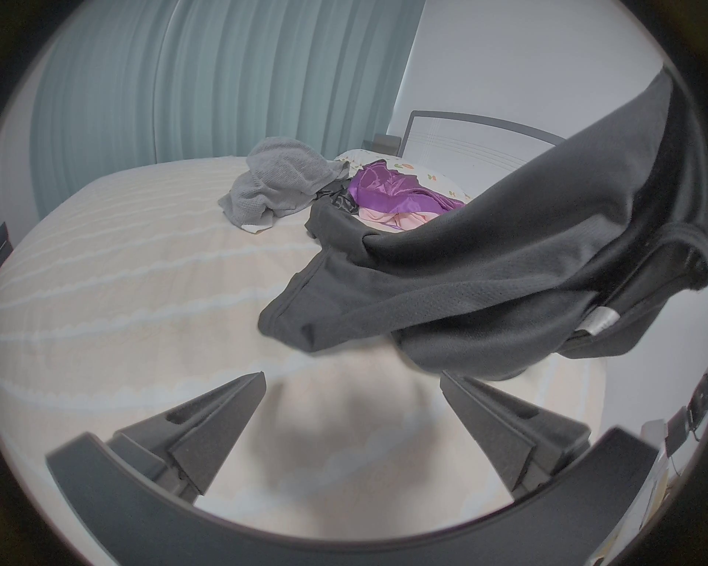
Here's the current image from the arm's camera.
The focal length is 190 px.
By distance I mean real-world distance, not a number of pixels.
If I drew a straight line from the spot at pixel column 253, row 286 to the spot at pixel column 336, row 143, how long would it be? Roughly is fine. Roughly 154 cm.
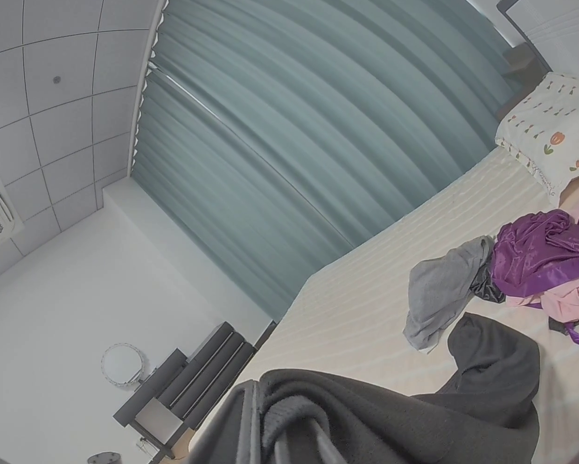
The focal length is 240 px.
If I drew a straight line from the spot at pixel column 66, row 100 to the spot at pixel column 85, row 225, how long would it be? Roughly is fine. Roughly 183 cm.
